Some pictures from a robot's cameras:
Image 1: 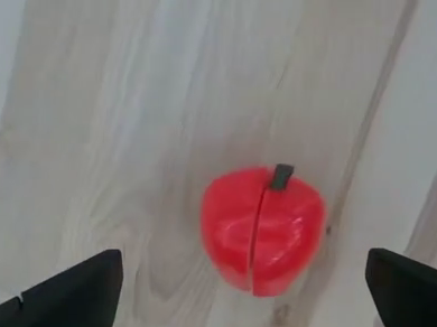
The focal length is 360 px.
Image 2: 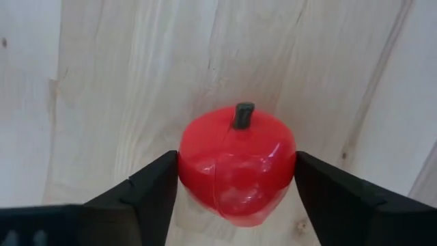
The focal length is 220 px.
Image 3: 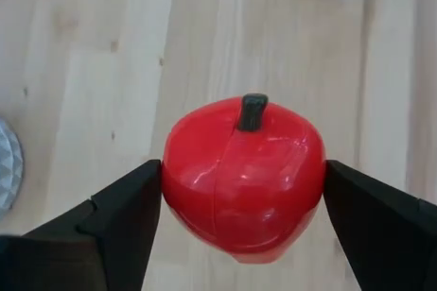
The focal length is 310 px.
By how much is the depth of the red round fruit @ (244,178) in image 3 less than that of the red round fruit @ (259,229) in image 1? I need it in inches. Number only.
2.5
